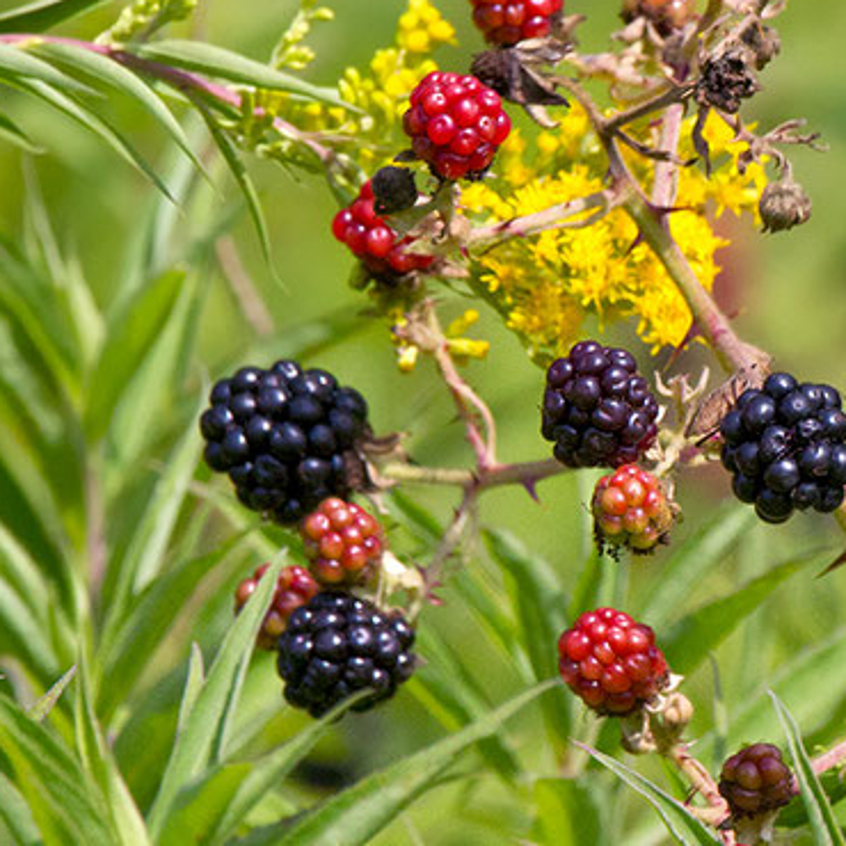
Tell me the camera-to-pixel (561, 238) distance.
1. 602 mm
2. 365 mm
2. 365 mm
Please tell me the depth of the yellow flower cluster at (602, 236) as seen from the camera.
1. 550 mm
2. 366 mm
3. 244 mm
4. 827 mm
2. 366 mm
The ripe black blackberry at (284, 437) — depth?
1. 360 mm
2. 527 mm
1. 360 mm
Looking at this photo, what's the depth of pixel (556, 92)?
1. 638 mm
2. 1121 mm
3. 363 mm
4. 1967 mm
3. 363 mm
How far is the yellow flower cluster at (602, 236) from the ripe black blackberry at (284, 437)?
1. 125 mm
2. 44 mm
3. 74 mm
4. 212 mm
2. 44 mm
